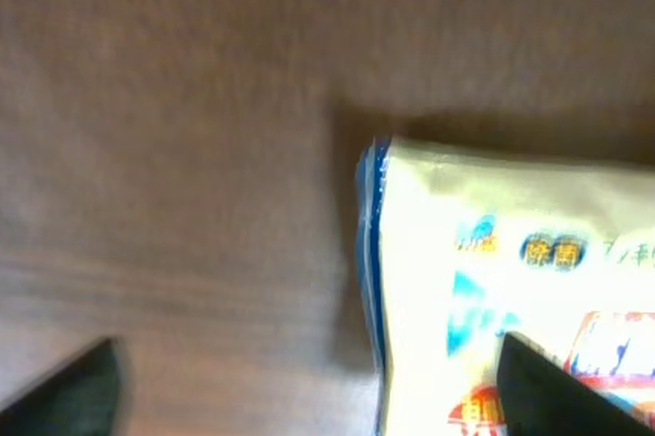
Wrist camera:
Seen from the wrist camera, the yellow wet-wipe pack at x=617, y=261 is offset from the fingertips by 0.10 m to the right.
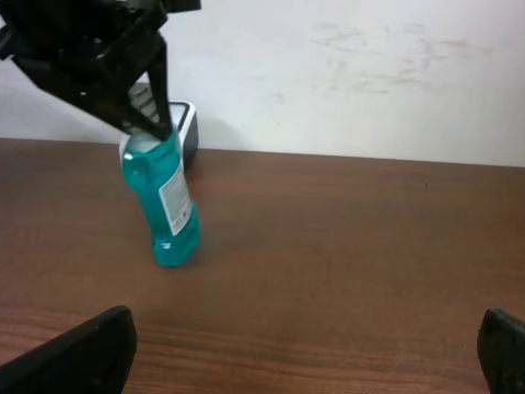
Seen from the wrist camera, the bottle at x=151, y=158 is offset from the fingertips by 0.13 m to the left.
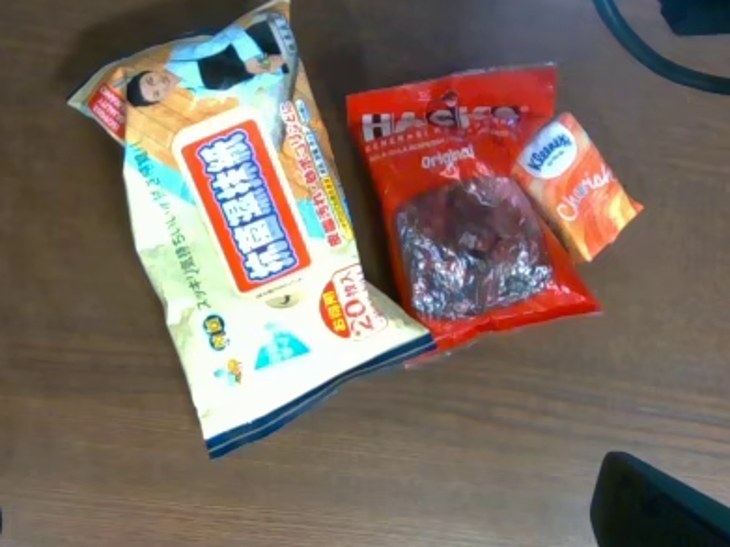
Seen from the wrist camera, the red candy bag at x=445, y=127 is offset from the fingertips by 0.08 m to the right.
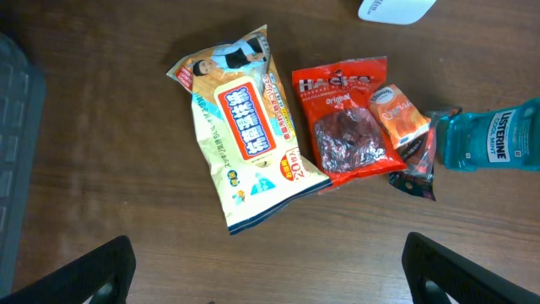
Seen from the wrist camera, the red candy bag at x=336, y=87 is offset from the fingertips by 0.08 m to the right.
